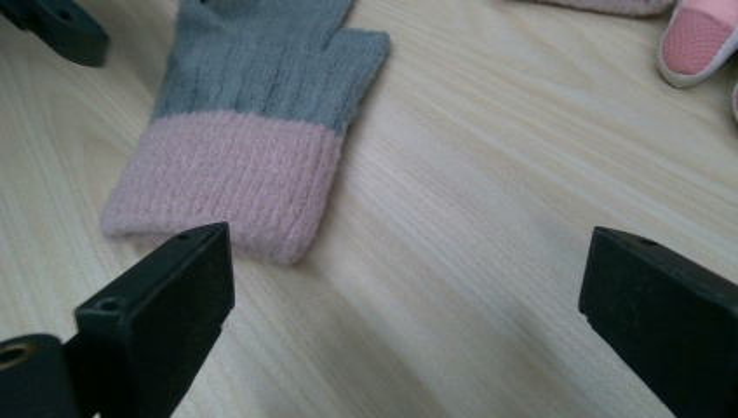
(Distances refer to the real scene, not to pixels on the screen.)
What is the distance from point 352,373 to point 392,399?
0.014 meters

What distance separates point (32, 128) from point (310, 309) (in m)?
0.168

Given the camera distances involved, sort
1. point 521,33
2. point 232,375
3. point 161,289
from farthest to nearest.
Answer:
point 521,33 > point 232,375 > point 161,289

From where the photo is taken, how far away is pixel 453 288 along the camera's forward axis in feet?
0.411

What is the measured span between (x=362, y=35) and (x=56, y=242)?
15.5cm

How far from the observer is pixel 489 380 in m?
0.112

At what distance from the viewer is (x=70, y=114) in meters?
0.181

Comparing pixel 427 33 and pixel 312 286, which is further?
pixel 427 33

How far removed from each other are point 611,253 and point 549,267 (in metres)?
0.045

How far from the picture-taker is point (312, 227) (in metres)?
0.133

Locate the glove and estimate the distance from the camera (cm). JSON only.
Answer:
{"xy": [251, 105], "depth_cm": 15.2}

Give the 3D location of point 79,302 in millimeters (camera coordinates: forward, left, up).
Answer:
(138, 106, -34)

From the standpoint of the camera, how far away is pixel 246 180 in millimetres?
135

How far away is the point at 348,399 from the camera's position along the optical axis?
114mm

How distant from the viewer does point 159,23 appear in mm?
207

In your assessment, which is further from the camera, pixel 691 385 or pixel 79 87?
pixel 79 87

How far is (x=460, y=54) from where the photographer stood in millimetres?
172

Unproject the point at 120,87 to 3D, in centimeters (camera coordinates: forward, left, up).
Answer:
(18.6, 12.2, 6.1)
